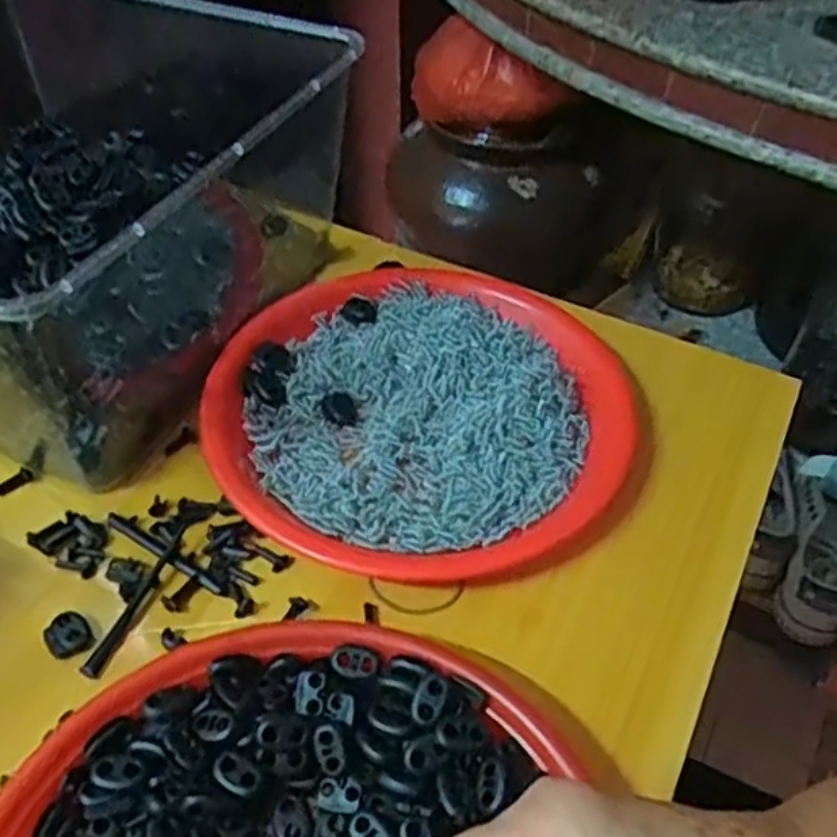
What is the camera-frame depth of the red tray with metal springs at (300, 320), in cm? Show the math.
Opposite edges: (198, 426), (638, 426)
Actual size across the view ≈ 24.4 cm
Apparent size = 638 - 198 = 440 px
Focal length ≈ 860 px
Depth = focal length * actual size / apparent size = 860 * 24.4 / 440 = 47.7 cm
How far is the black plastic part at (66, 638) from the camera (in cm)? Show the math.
Opposite edges: (45, 646), (89, 624)
Actual size across the view ≈ 2.2 cm
Apparent size = sqrt((89 - 45)^2 + (646 - 624)^2) = 49 px
Depth = focal length * actual size / apparent size = 860 * 2.2 / 49 = 38.6 cm
